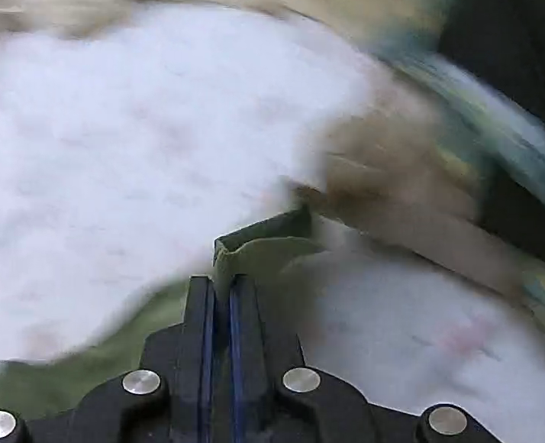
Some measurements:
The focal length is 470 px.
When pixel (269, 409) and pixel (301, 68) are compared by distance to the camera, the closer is pixel (269, 409).
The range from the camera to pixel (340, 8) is 50.2 centimetres.
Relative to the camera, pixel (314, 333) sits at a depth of 28.3 centimetres.
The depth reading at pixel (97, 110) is 61.4 centimetres.
